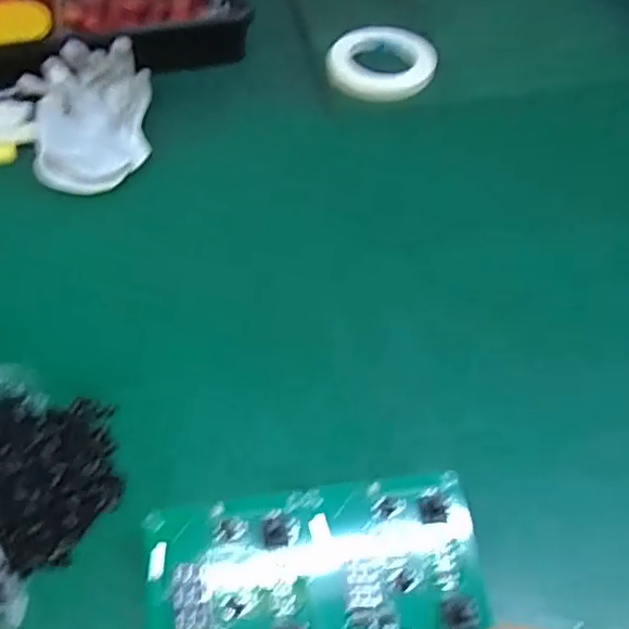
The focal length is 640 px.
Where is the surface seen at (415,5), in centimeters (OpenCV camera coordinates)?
(13.0, -39.6, 83.3)

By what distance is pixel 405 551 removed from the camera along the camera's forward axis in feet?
1.30

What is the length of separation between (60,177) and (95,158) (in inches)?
1.50

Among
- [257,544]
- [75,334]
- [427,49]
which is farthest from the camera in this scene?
[427,49]

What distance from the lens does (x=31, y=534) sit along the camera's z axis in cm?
41.2

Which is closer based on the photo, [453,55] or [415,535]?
[415,535]

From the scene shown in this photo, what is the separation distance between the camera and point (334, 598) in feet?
1.26

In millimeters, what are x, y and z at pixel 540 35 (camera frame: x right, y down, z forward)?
(259, -321, 750)

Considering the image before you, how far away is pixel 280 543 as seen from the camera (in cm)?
39.4

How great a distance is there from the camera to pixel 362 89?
73.8cm

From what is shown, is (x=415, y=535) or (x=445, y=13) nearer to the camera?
(x=415, y=535)

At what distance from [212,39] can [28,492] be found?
53.4cm

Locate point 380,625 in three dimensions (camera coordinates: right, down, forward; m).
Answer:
(0.038, 0.183, 0.379)

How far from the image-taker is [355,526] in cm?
40.7

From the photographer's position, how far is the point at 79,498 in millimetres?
427

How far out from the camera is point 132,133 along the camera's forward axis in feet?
2.14

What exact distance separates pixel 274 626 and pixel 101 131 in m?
0.49

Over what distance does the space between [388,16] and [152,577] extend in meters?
0.71

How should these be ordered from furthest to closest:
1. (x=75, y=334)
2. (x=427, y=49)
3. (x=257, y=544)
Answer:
(x=427, y=49), (x=75, y=334), (x=257, y=544)

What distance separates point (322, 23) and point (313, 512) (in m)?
0.63

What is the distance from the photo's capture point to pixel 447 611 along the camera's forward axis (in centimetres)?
38.3

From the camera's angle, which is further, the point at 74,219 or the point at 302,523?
the point at 74,219

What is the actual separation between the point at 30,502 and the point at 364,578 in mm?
224
